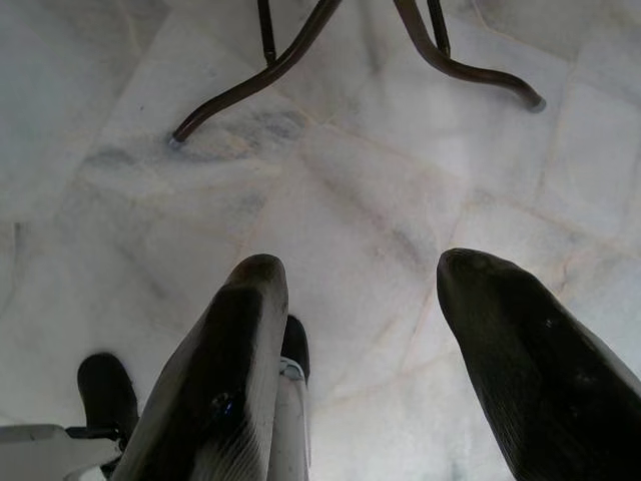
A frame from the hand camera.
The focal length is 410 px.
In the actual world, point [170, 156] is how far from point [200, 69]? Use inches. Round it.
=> My estimate is 7 inches.
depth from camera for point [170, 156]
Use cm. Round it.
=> Roughly 70 centimeters.
